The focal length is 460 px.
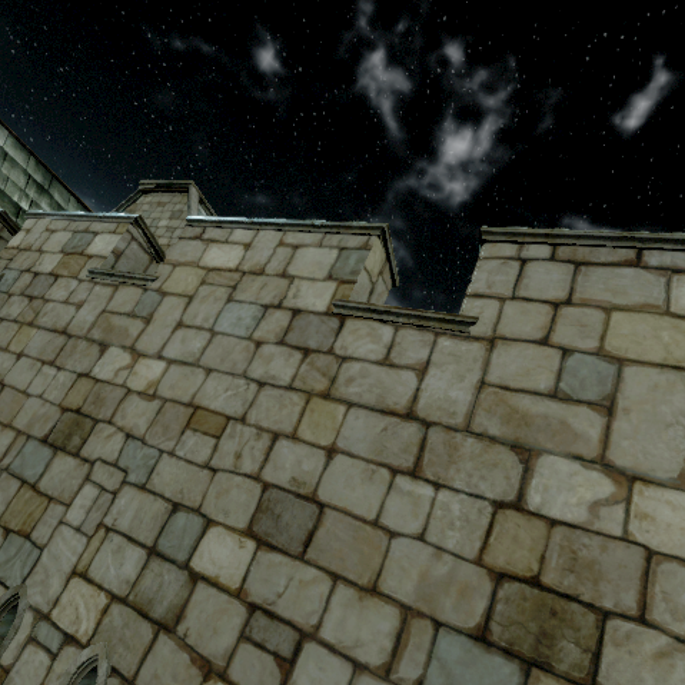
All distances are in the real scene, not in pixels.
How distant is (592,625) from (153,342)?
3878mm

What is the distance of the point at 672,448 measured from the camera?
2.49 m

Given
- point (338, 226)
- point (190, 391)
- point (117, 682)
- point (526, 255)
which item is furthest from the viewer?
point (338, 226)

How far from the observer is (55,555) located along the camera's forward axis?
330cm

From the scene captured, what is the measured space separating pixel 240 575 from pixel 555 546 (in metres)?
1.86

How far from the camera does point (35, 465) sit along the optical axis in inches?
152

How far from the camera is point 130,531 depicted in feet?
10.5

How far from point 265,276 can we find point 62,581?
9.62ft

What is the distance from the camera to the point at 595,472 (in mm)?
2540

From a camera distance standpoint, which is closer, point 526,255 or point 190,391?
point 526,255

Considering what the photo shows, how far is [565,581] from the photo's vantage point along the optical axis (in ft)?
7.54

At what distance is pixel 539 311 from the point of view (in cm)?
317

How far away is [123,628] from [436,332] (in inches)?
115

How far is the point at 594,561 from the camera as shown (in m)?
2.31

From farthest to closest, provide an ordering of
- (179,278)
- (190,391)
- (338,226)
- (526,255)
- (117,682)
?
1. (179,278)
2. (338,226)
3. (190,391)
4. (526,255)
5. (117,682)

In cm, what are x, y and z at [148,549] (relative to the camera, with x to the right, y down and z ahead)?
(-140, 148, 310)

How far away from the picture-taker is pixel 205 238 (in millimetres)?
4856

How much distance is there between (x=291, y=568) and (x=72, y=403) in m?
2.76

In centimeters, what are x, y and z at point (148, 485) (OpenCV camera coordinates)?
(-151, 111, 339)

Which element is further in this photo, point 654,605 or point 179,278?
point 179,278

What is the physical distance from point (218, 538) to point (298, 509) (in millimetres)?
603

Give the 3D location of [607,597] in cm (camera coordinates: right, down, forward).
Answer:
(128, 125, 222)
